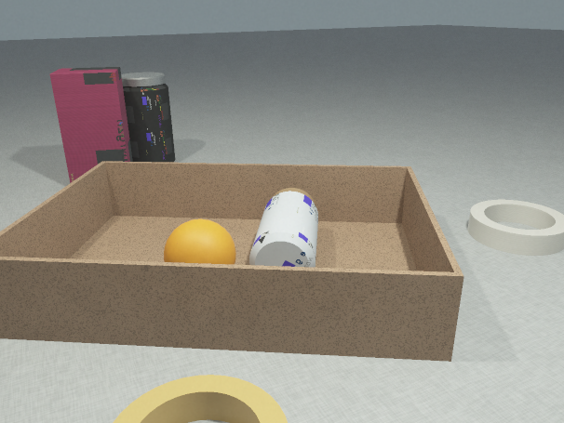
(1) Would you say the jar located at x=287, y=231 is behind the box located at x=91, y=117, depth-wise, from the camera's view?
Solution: No
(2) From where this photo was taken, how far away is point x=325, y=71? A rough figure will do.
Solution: Approx. 2032 mm
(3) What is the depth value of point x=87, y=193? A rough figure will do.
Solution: Approx. 578 mm
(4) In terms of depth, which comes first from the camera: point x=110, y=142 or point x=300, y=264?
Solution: Point x=300, y=264
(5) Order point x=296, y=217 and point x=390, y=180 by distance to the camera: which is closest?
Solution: Point x=296, y=217
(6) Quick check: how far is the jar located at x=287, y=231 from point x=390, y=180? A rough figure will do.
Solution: Approx. 197 mm
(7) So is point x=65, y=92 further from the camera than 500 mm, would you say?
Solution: Yes
